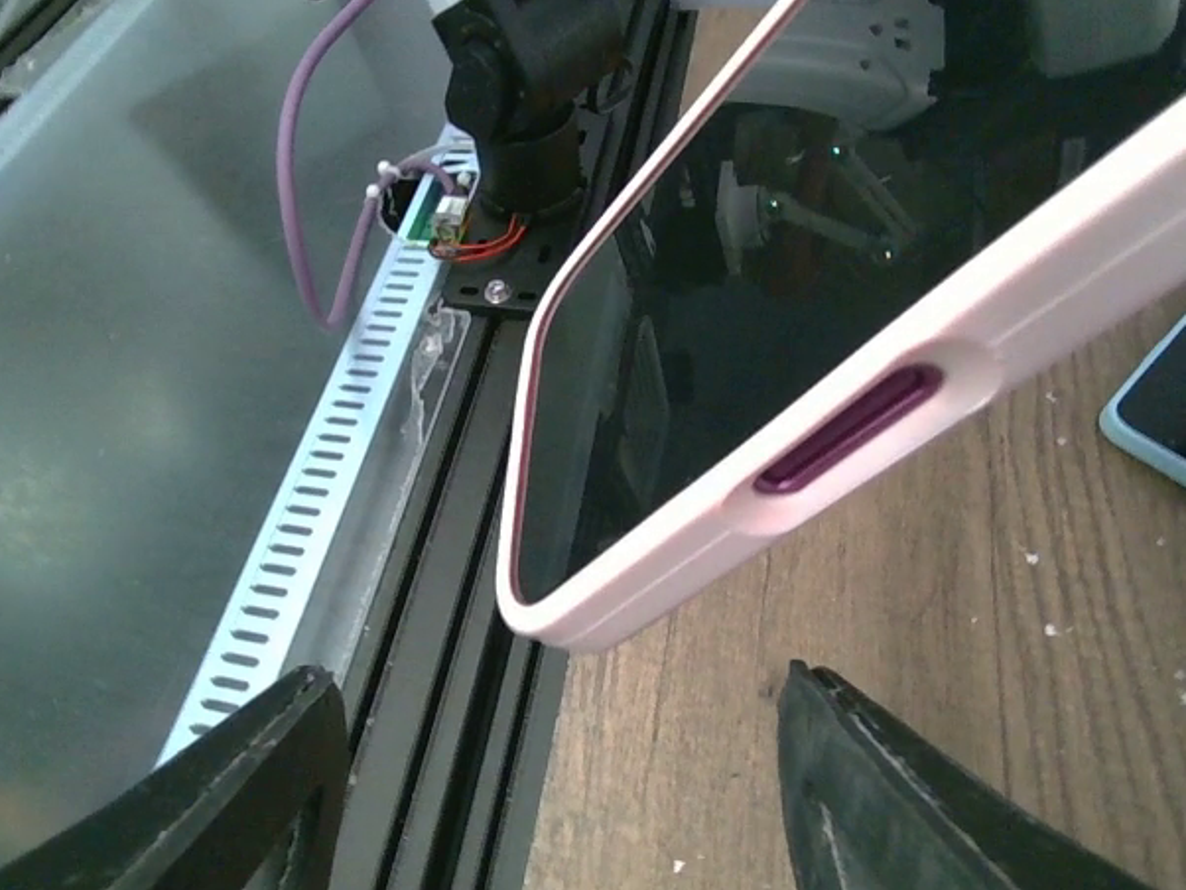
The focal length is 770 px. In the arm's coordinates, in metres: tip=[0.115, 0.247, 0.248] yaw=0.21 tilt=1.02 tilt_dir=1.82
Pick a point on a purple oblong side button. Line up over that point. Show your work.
Purple oblong side button: pixel (895, 396)
Where the gripper would land: (600, 868)
Offset right in the picture ≈ 0.031 m
Offset up in the picture ≈ 0.014 m
Picture right, in the arm's axes = (cos(yaw), sin(yaw)) = (cos(0.21), sin(0.21)) = (0.978, 0.208)
Picture up, in the arm's axes = (-sin(yaw), cos(yaw)) = (-0.208, 0.978)
Move = offset right · picture right + offset up · picture up = 0.031 · (0.978, 0.208) + 0.014 · (-0.208, 0.978) = (0.027, 0.020) m
Goal = tip + move = (0.115, 0.247) + (0.027, 0.020) = (0.142, 0.267) m
Length of the move = √(0.027² + 0.020²) = 0.034 m
Lined up before the move (within 0.02 m)? 0.034 ≥ 0.02, so no
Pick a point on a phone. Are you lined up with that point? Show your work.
Phone: pixel (917, 191)
Where the gripper would land: (600, 868)
Offset right in the picture ≈ 0.036 m
Offset up in the picture ≈ 0.033 m
Picture right, in the arm's axes = (cos(yaw), sin(yaw)) = (cos(0.21), sin(0.21)) = (0.978, 0.208)
Picture up, in the arm's axes = (-sin(yaw), cos(yaw)) = (-0.208, 0.978)
Move = offset right · picture right + offset up · picture up = 0.036 · (0.978, 0.208) + 0.033 · (-0.208, 0.978) = (0.028, 0.040) m
Goal = tip + move = (0.115, 0.247) + (0.028, 0.040) = (0.143, 0.287) m
Length of the move = √(0.028² + 0.040²) = 0.049 m
Lined up (within 0.02 m)? 0.049 ≥ 0.02, so no
